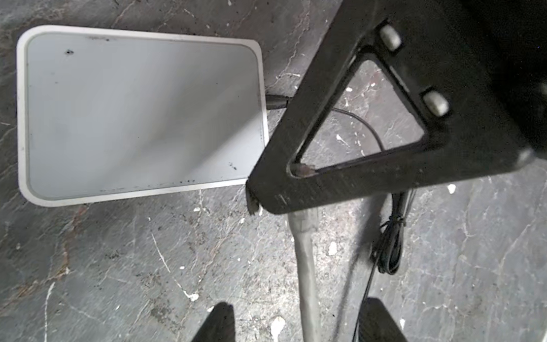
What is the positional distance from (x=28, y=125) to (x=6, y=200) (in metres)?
0.036

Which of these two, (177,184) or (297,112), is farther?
(177,184)

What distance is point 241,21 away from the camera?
0.643 ft

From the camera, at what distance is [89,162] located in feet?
0.483

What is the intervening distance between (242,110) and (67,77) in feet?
0.247

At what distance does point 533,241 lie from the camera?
0.956ft

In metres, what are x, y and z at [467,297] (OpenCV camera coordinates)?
(0.147, 0.087, 0.257)

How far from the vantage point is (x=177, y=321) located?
18.1 centimetres

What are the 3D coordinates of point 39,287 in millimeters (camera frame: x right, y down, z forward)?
(-100, 45, 160)

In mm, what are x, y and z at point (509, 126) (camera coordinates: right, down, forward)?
(58, -10, 79)

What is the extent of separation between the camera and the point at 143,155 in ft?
0.508

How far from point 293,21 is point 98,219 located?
0.151m

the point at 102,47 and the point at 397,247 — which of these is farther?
the point at 397,247

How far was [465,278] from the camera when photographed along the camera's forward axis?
258 millimetres

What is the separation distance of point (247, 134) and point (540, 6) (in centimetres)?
13.1

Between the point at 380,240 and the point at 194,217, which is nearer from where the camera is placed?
the point at 194,217

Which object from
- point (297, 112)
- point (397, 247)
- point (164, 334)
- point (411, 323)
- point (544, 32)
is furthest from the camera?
point (411, 323)

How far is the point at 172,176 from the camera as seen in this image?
159 millimetres

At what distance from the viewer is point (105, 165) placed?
14.9cm

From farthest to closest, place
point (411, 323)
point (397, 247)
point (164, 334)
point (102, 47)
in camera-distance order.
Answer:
point (411, 323)
point (397, 247)
point (164, 334)
point (102, 47)

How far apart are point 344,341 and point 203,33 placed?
19.0cm

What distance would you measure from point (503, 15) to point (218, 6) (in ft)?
0.520

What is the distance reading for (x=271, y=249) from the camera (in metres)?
0.200
